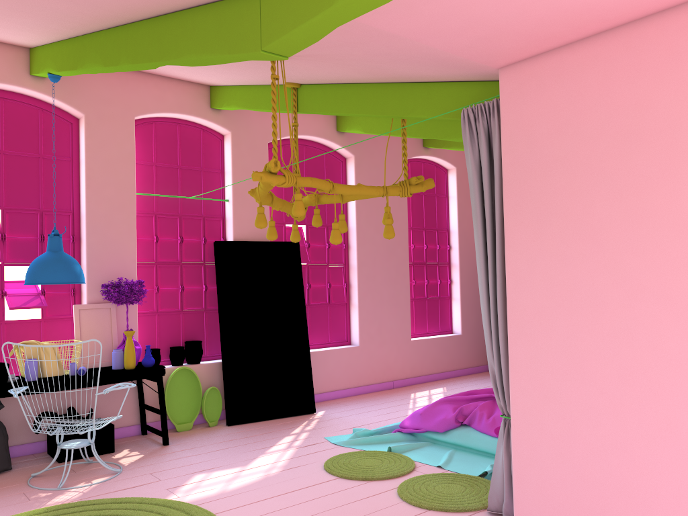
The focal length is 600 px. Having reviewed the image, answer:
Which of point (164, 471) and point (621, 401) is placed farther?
point (164, 471)

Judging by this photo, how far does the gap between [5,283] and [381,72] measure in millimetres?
4529

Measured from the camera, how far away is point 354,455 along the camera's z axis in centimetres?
553

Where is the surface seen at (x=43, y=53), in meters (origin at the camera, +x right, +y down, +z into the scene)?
(-2.86, -2.01, 5.67)

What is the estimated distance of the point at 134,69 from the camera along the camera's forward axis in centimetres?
411

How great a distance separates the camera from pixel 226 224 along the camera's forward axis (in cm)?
767

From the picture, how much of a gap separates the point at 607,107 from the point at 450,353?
23.9ft

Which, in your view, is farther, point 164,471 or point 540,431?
point 164,471

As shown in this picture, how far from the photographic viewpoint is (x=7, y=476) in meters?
5.29

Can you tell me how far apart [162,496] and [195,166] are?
4171 millimetres

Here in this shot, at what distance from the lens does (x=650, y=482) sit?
2.98 m

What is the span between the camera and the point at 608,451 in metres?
3.14

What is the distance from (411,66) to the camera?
4009 millimetres

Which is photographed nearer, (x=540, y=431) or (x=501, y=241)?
(x=540, y=431)

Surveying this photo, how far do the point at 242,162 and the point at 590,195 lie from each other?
17.2 feet

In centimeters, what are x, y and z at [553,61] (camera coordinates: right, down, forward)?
(119, -116, 339)

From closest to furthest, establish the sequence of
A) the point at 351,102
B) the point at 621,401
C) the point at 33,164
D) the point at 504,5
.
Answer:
the point at 504,5 → the point at 621,401 → the point at 351,102 → the point at 33,164

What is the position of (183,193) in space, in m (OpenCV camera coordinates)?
(-1.98, -0.88, 7.36)

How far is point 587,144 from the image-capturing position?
3.23 meters

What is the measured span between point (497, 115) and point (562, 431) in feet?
6.32

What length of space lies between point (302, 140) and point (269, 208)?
1278 millimetres

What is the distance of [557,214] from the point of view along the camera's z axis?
11.1ft

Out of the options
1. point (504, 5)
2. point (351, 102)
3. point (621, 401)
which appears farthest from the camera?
point (351, 102)
